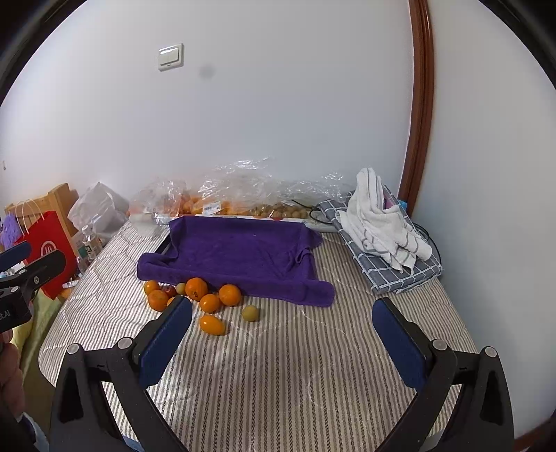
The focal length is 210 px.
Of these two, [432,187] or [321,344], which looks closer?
[321,344]

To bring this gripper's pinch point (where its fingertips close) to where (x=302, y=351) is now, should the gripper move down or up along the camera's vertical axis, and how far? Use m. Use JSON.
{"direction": "down", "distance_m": 0.136}

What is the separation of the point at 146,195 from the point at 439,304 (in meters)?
0.83

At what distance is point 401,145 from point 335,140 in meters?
0.24

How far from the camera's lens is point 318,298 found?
1.181 ft

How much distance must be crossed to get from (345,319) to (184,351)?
0.883ft

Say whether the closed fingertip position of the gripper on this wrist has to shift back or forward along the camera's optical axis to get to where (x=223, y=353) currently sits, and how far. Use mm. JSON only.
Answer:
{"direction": "forward", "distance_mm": 148}

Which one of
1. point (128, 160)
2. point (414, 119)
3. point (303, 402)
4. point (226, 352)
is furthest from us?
point (128, 160)

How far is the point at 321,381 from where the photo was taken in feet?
0.81

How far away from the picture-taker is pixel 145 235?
0.52m

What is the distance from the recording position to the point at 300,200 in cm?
60.6

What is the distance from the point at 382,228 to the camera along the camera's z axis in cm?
42.7

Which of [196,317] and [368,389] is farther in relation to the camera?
[196,317]

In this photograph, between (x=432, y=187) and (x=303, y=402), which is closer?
(x=303, y=402)

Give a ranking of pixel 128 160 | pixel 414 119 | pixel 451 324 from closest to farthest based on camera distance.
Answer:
pixel 451 324 < pixel 414 119 < pixel 128 160

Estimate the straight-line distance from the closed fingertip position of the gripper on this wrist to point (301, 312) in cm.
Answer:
24.4

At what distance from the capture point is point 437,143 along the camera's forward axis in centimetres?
47.7

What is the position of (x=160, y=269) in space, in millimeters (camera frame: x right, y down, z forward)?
(-240, 66, 369)

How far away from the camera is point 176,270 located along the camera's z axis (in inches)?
14.44

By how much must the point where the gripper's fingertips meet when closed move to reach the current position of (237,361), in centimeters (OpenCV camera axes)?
(-6.6, 14.5, 14.0)

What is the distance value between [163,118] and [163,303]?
22.07 inches

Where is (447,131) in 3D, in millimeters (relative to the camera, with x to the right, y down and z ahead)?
(470, -301, 418)

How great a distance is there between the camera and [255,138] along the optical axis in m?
0.58

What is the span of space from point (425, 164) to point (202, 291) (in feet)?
2.38

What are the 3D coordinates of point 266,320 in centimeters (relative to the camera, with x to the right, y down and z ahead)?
(-2.6, 13.8, 33.5)

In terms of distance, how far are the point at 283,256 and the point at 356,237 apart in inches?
6.58

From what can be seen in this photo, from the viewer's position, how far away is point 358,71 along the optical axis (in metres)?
0.46
